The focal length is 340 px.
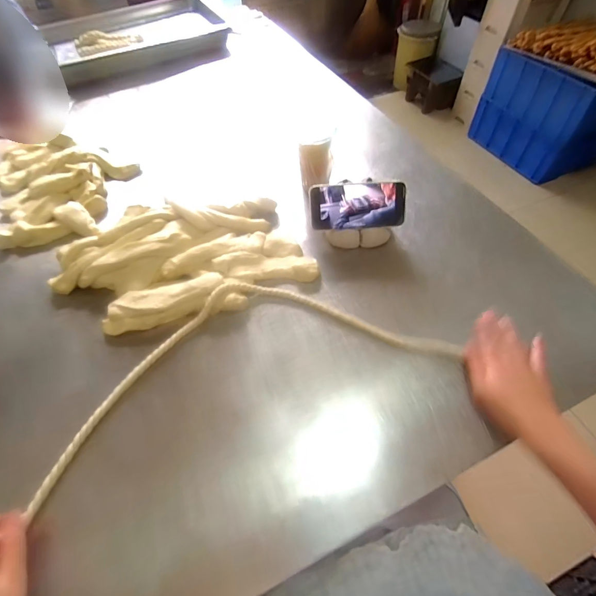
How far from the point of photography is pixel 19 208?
655 millimetres

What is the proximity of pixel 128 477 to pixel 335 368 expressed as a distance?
0.909 ft

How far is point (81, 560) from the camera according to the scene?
353 millimetres

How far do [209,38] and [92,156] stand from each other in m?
0.65

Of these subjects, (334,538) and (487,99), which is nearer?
(334,538)

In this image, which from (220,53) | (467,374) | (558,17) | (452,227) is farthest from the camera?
(558,17)

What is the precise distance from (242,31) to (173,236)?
1048 millimetres

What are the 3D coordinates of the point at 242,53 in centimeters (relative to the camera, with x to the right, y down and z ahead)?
(-19.0, -83.2, 114.0)

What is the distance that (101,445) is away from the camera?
415 mm

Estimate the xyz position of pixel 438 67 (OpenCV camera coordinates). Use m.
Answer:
(0.858, -1.411, 2.064)

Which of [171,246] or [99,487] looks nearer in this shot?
[99,487]

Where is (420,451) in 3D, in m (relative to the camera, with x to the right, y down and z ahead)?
(0.145, 0.182, 0.412)

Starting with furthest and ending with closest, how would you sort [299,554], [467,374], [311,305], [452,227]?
[452,227] > [311,305] > [467,374] > [299,554]

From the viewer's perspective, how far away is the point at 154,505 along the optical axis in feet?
1.26

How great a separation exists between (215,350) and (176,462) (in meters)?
0.15

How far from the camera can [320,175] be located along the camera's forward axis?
629 mm

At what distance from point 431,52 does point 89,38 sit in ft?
6.38

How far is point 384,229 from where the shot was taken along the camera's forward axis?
1.891 ft

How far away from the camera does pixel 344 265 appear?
1.880ft

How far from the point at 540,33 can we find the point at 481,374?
187.0cm

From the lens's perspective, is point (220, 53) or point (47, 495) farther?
point (220, 53)

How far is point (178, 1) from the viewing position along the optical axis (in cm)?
120.4

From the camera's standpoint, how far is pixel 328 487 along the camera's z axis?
0.40 m
